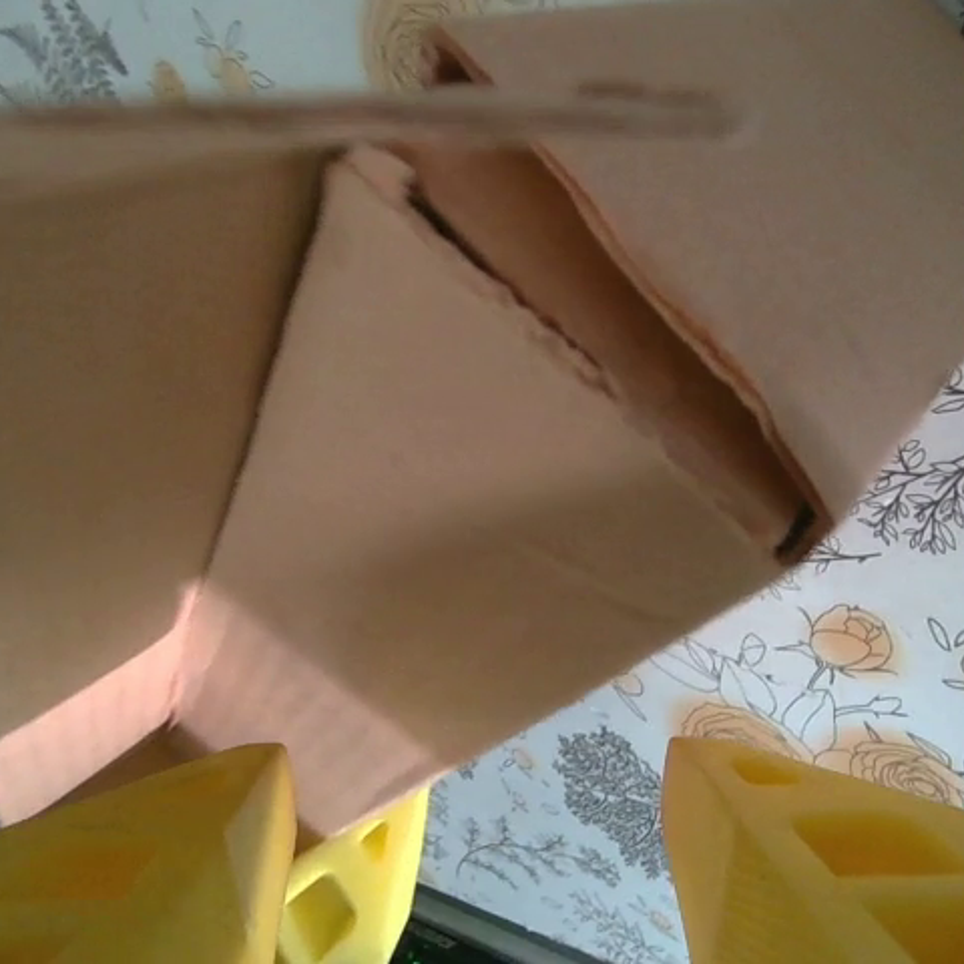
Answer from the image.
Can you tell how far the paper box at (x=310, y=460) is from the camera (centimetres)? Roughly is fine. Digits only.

7

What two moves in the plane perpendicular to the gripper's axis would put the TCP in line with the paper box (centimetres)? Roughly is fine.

left: 1 / up: 4

